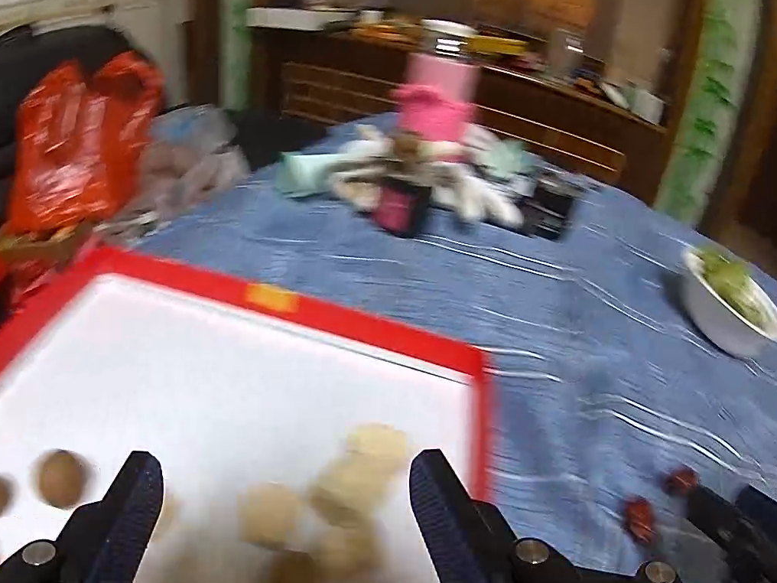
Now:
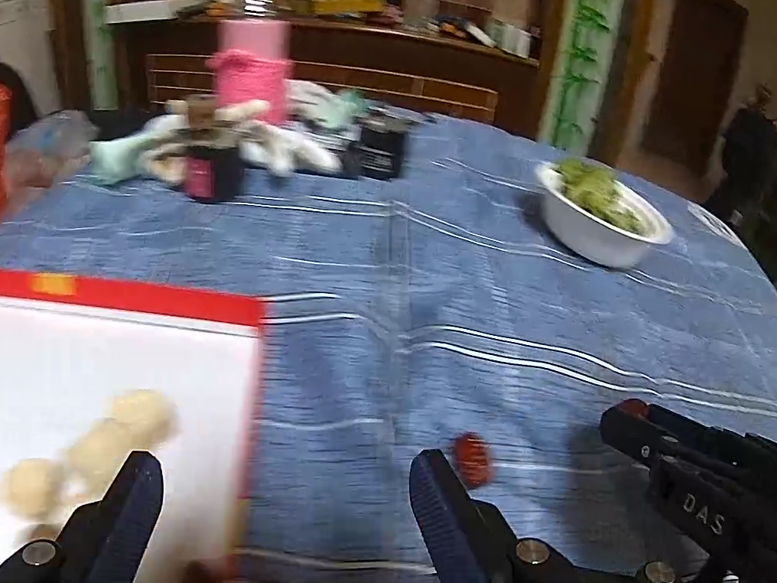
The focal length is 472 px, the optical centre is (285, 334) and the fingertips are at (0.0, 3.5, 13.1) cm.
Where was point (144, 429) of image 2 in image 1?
[384, 464]
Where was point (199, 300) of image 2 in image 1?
[424, 341]
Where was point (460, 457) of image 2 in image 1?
[631, 517]
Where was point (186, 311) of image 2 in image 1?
[410, 350]
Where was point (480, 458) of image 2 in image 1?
[648, 520]
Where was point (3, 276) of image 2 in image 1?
[211, 278]
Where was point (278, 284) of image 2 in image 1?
[483, 335]
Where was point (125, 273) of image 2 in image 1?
[335, 298]
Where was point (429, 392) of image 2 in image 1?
[609, 457]
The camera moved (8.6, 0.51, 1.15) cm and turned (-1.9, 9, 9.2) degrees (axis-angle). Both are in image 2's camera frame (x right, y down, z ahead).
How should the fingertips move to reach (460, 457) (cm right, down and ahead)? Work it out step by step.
In image 1: (631, 517)
Lens distortion: too large to triangulate
Depth by eye ≈ 21.0 cm
Right of the camera ≈ 8.4 cm
Down from the camera ≈ 5.9 cm
Offset = (right, down, depth) − fingertips = (8.4, 5.9, 21.0) − (0.0, 3.5, 13.1) = (8.4, 2.4, 7.9) cm
Between the fingers? no
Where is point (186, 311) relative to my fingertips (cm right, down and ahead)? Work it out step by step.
In image 1: (410, 350)
Lens distortion: small
Without the rotation = (410, 350) rotated by (1.9, -9, -9.2) degrees = (333, 320)
Disparity in x = 333 − 186 = 147 px
Pixels from centre = 333 − 285 = 48 px
Depth = (focal length × move right − pixels from centre × move ahead) / disparity = (472 × 8.6 − 48 × 1.15) / 147 = (4059.2 − 55.2) / 147 = 4004 / 147 = 27.2 cm
Right of the camera = (x − centre x) × depth / focal length = (186 − 285) × 27.2 / 472 = -5.7 cm
Down from the camera = (y − centre y) × depth / focal length = (311 − 334) × 27.2 / 472 = -1.3 cm
Offset = (right, down, depth) − fingertips = (-5.7, -1.3, 27.2) − (0.0, 3.5, 13.1) = (-5.7, -4.8, 14.1) cm
Between the fingers? no
